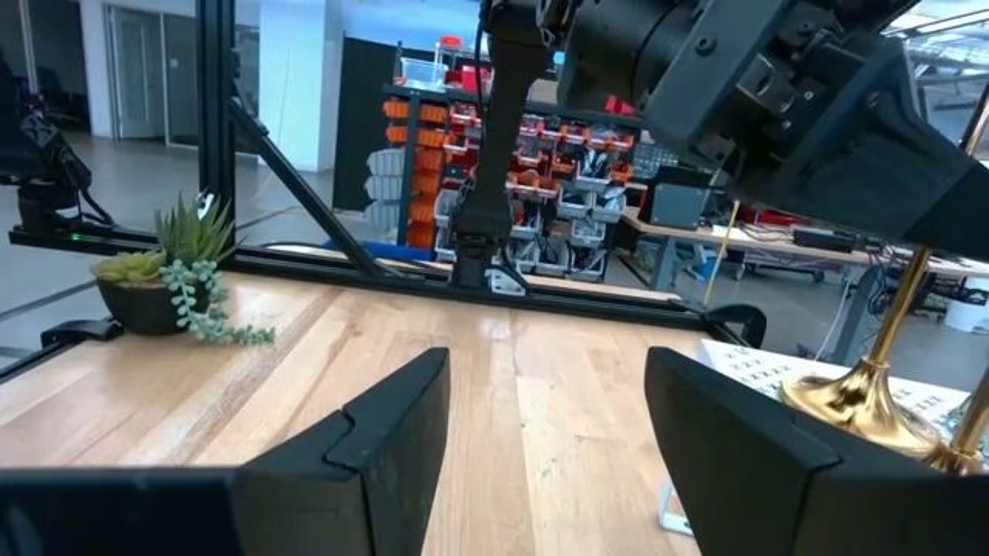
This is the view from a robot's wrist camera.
Prompt: camera to the gold candle stick holder at <850, 400> distance pls
1) 1.252 meters
2) 0.425 meters
3) 0.729 meters
4) 0.247 meters
Response: 4) 0.247 meters

Prompt: Please give the horizontal and the vertical move that line up the jaws with the gold candle stick holder at <850, 400>.
1) left by 0.166 meters, down by 0.087 meters
2) right by 0.166 meters, up by 0.087 meters
3) left by 0.166 meters, up by 0.087 meters
4) right by 0.166 meters, down by 0.087 meters
Response: 4) right by 0.166 meters, down by 0.087 meters

